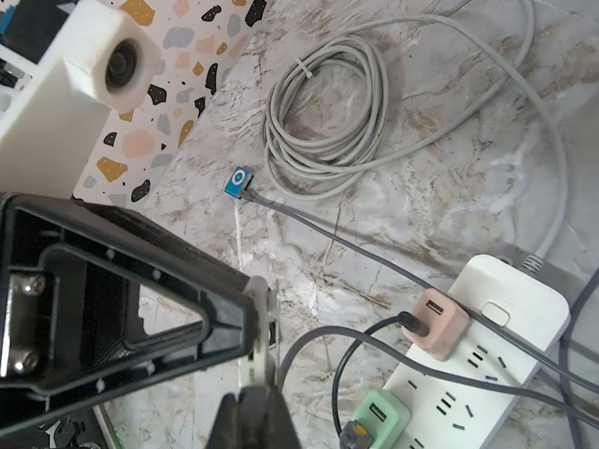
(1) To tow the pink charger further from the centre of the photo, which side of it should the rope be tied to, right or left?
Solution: right
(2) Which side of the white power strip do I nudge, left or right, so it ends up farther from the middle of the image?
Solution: left
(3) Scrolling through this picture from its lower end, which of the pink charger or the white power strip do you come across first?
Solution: the white power strip
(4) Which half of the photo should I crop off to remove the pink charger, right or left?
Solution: right
